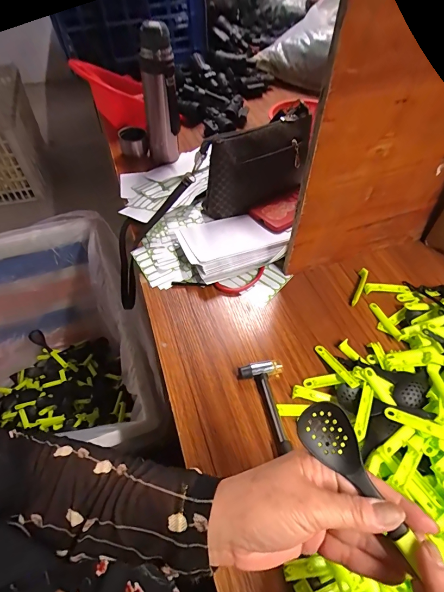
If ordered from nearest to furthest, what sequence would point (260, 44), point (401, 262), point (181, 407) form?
point (181, 407) < point (401, 262) < point (260, 44)

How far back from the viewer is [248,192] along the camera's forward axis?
60.3cm

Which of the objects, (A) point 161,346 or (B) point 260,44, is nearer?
(A) point 161,346

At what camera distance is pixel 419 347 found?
46.8 cm

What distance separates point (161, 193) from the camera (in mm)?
662

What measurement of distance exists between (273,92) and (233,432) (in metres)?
1.032

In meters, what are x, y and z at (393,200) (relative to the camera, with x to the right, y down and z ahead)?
(0.269, -0.149, 0.515)

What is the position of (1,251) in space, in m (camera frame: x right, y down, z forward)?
(-0.605, -0.121, 0.901)

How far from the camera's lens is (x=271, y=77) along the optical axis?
1.029 m

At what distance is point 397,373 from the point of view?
447mm

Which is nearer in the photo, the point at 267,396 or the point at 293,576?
the point at 293,576

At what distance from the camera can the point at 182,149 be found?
78.4 cm

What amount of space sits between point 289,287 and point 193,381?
0.226 metres

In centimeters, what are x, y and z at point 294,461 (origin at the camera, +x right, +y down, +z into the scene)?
(5.6, 12.7, 24.9)

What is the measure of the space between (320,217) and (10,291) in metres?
0.933

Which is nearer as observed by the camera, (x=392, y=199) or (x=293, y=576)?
(x=293, y=576)

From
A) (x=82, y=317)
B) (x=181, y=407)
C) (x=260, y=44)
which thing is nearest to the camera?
(x=181, y=407)

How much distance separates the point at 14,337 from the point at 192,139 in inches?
33.34

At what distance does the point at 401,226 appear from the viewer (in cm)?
57.7

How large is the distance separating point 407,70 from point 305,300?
31.3cm

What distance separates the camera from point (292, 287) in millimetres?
547

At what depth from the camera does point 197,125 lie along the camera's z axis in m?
0.857

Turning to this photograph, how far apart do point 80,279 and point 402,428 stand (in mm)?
986
